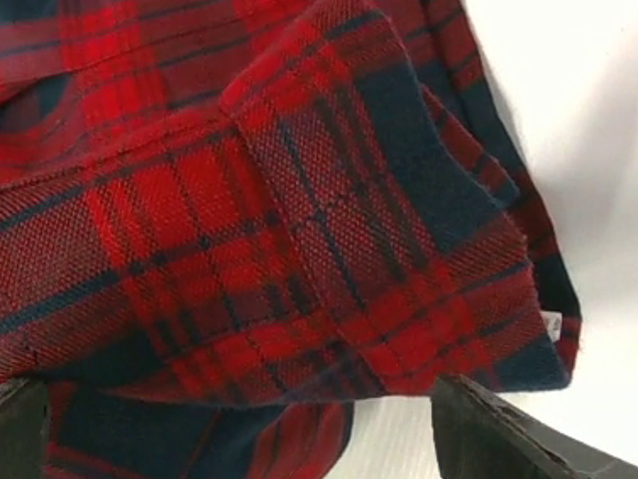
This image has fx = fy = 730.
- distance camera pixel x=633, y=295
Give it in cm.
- 27.3 centimetres.
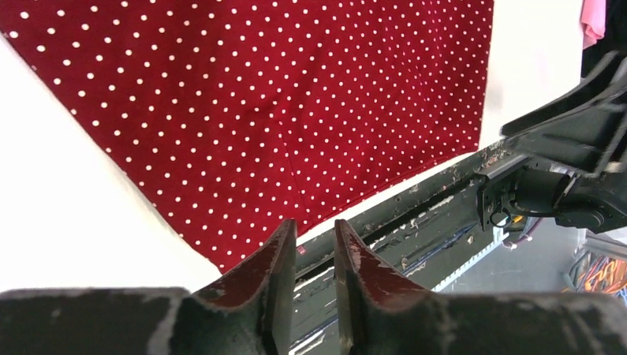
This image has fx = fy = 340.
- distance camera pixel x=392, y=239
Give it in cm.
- 39.3 centimetres.
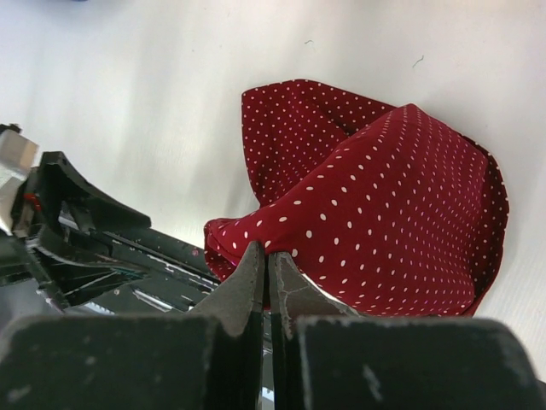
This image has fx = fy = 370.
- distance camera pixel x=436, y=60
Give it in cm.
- 42.0 centimetres.
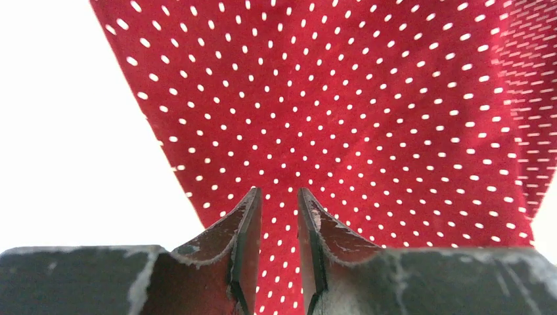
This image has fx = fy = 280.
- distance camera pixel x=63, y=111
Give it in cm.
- 15.5 centimetres.
